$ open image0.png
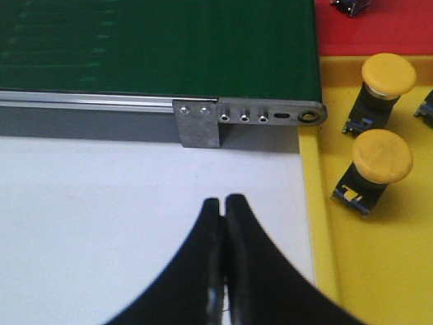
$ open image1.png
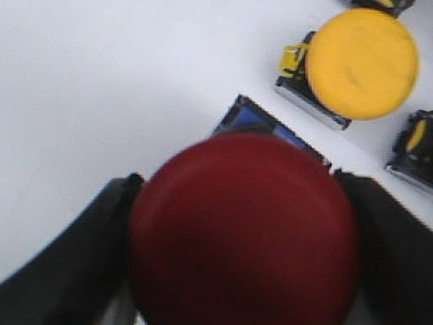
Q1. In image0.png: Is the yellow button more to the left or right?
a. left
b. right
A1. b. right

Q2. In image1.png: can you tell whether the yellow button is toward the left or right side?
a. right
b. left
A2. a. right

